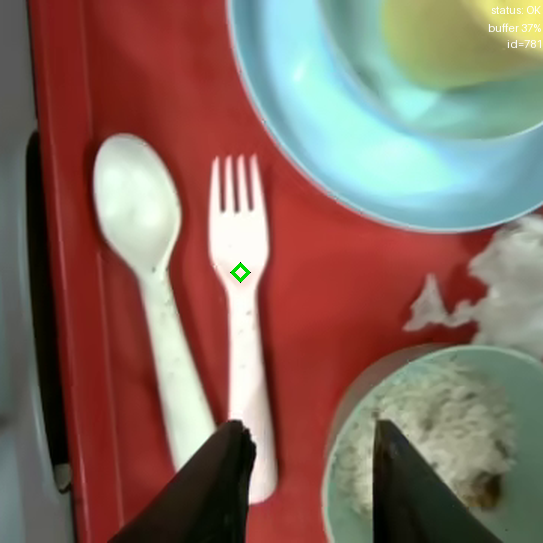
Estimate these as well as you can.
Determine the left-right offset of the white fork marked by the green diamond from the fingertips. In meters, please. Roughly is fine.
Left 0.03 m

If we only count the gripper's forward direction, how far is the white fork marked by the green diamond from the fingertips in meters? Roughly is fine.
Around 0.12 m

